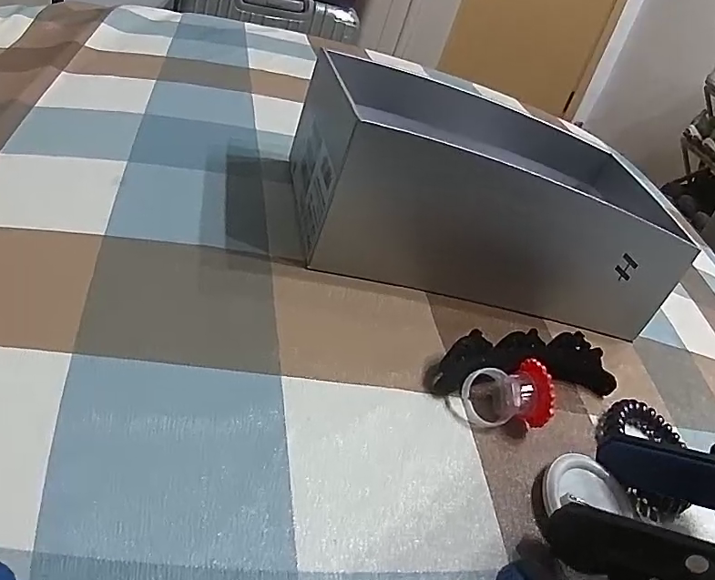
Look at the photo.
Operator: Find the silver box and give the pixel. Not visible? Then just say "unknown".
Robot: (483,221)
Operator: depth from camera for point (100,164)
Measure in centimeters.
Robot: 23.4
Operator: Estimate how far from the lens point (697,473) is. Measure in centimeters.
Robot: 15.8
